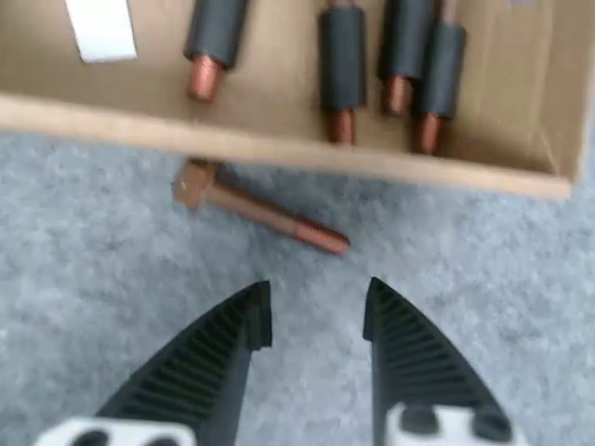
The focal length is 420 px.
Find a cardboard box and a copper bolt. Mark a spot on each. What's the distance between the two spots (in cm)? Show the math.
Cardboard box: at (515, 137), depth ≈ 15.3 cm
Copper bolt: at (207, 70), depth ≈ 14.1 cm
Offset across the image ≈ 11.1 cm
Depth offset = 15.3 - 14.1 = 1.2 cm
Straight-line distance = √(offset across the image² + depth offset²) = √(11.1² + 1.2²) = 11.2 cm
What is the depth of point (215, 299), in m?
0.166
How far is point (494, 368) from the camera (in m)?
0.226
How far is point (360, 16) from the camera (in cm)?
15.3
